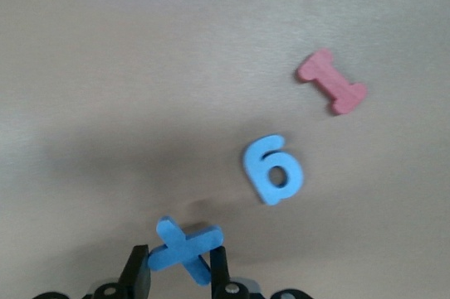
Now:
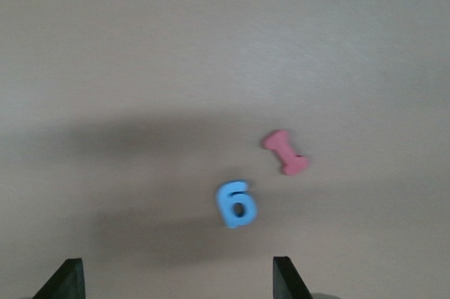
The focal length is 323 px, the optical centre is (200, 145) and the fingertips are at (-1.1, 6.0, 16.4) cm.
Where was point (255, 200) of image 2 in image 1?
[298, 159]
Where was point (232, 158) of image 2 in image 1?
[256, 106]
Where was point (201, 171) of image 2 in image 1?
[215, 131]
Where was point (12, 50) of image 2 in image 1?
out of view
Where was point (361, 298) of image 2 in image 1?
out of view
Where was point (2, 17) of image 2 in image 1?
out of view
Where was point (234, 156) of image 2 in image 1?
[259, 101]
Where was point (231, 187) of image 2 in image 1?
[261, 146]
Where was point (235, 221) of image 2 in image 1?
[275, 194]
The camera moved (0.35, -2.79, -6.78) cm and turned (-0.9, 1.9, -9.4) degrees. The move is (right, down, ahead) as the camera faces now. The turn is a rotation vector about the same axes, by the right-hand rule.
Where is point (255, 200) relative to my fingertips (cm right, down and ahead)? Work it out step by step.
Match in image 1: (298, 159)
Lens distortion: small
Without the rotation = (298, 159) rotated by (0.9, -1.9, 9.4) degrees = (283, 169)
Disparity in y = 169 - 200 = -31 px
Pixels from centre = 169 - 145 = 24 px
Depth = (focal length * move down - pixels from centre * move ahead) / disparity = (323 * (-2.79) - 24 * (-6.78)) / (-31) = (-901.17 - (-162.72)) / (-31) = -738.45 / (-31) = 23.8 cm
Right of the camera = (x - centre x) * depth / focal length = (255 - 200) * 23.8 / 323 = 4.1 cm
Down from the camera = (y - centre y) * depth / focal length = (200 - 145) * 23.8 / 323 = 4.1 cm
From the fingertips = (right, down, depth) - fingertips = (4.1, 4.1, 23.8) - (-1.1, 6.0, 16.4) = (5.2, -1.9, 7.4) cm
Between the fingers? no
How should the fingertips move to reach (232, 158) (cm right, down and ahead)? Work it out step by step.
Match in image 1: (256, 106)
Lens distortion: small
Without the rotation = (256, 106) rotated by (0.9, -1.9, 9.4) degrees = (251, 110)
Disparity in y = 110 - 158 = -48 px
Pixels from centre = 110 - 145 = -35 px
Depth = (focal length * move down - pixels from centre * move ahead) / disparity = (323 * (-2.79) - (-35) * (-6.78)) / (-48) = (-901.17 - 237.3) / (-48) = -1138.47 / (-48) = 23.7 cm
Right of the camera = (x - centre x) * depth / focal length = (232 - 200) * 23.7 / 323 = 2.3 cm
Down from the camera = (y - centre y) * depth / focal length = (158 - 145) * 23.7 / 323 = 1.0 cm
From the fingertips = (right, down, depth) - fingertips = (2.3, 1.0, 23.7) - (-1.1, 6.0, 16.4) = (3.4, -5.0, 7.3) cm
Between the fingers? no
